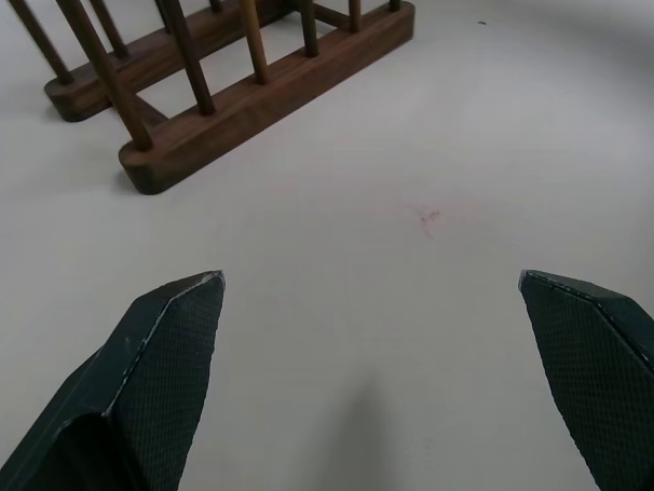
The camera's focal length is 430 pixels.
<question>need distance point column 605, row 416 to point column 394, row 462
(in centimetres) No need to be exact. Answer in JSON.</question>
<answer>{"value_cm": 7}</answer>
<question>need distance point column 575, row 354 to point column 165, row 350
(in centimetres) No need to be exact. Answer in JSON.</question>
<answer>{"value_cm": 7}</answer>
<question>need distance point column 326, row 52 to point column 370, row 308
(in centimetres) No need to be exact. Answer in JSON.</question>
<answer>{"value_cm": 17}</answer>
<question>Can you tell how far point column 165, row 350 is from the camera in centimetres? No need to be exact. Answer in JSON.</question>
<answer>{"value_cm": 7}</answer>
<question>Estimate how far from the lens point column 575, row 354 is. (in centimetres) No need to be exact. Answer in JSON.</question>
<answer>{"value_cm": 8}</answer>
